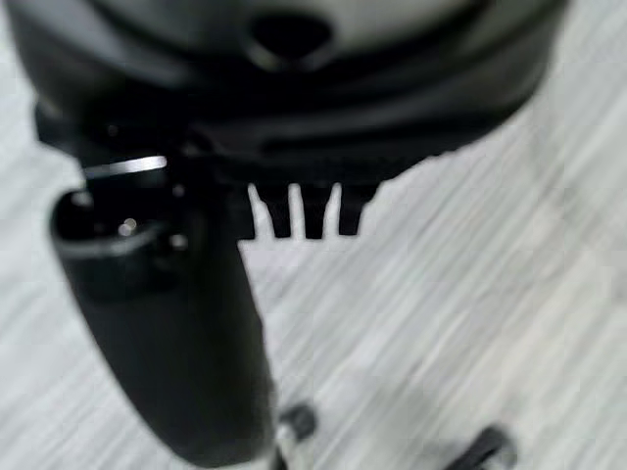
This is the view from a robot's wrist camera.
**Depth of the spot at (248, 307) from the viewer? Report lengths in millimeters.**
57

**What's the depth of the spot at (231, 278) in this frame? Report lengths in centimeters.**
5.1

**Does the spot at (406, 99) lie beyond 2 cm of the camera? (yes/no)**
yes

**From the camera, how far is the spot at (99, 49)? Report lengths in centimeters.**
3.9

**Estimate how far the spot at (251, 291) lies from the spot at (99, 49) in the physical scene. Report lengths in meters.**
0.045

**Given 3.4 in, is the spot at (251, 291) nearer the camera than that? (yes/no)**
yes

